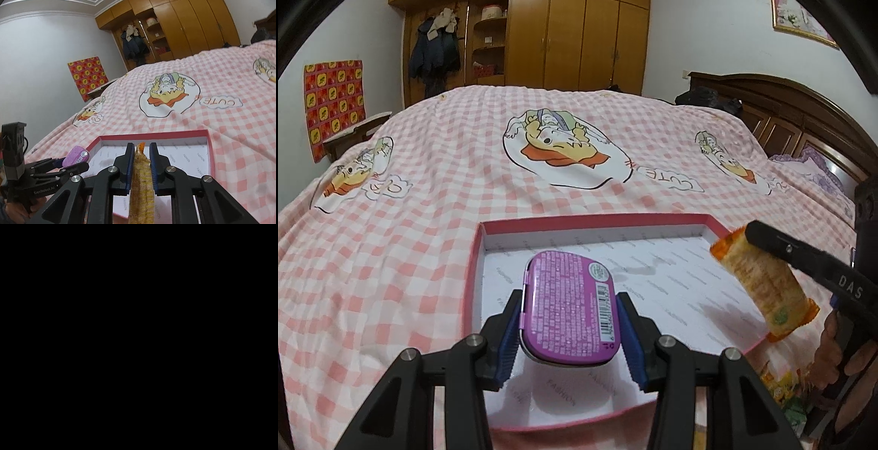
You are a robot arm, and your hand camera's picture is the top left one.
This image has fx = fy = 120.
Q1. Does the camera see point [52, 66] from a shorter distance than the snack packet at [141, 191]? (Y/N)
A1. N

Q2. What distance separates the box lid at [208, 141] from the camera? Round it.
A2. approximately 18 centimetres

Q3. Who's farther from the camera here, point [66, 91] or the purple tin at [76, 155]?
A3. point [66, 91]

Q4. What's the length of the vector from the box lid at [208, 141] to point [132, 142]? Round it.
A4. approximately 17 centimetres

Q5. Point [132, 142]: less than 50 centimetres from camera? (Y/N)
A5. Y

